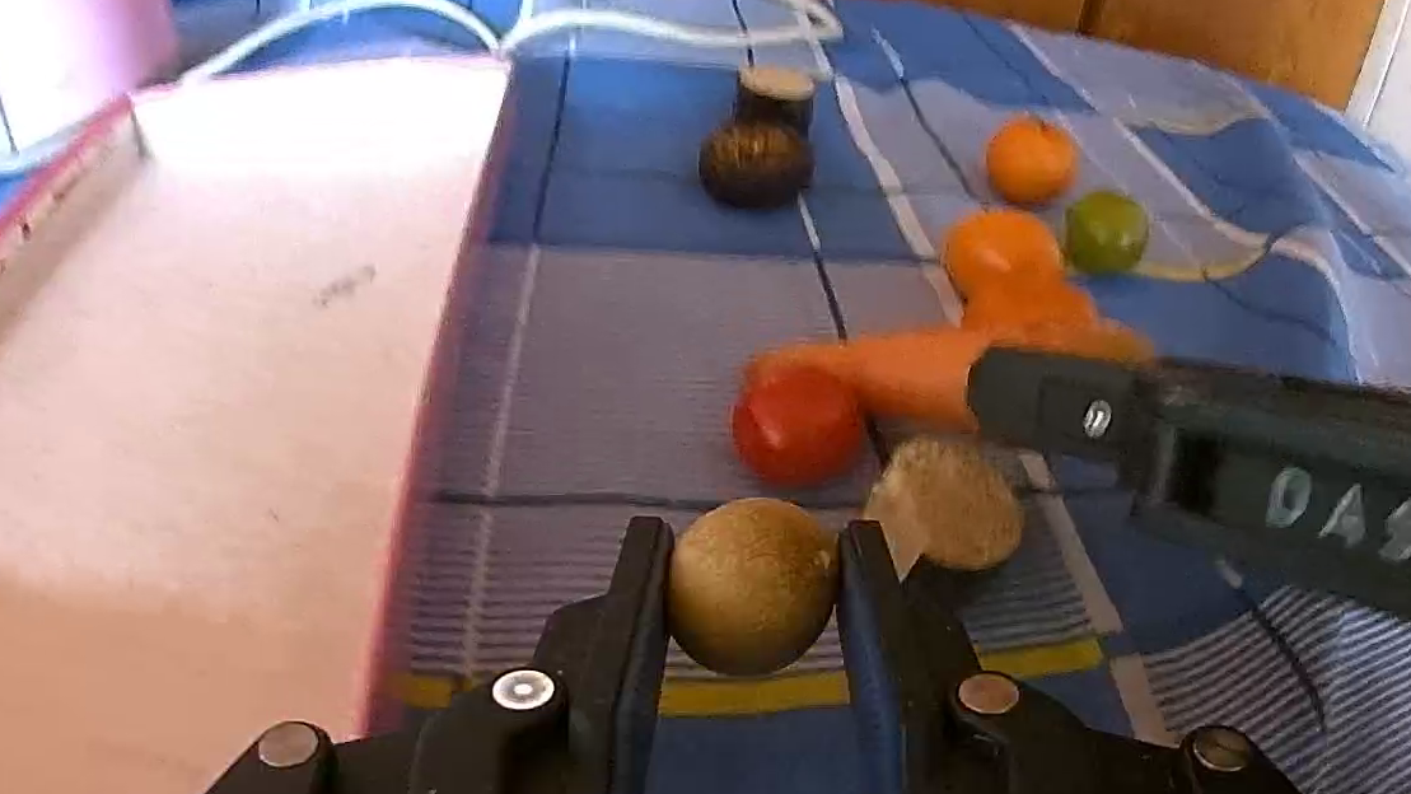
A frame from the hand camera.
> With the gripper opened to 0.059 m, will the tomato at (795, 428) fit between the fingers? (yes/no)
Yes
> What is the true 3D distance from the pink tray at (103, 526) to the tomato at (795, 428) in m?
0.170 m
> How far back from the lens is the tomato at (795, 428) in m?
0.172 m
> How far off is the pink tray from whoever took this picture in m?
0.134 m
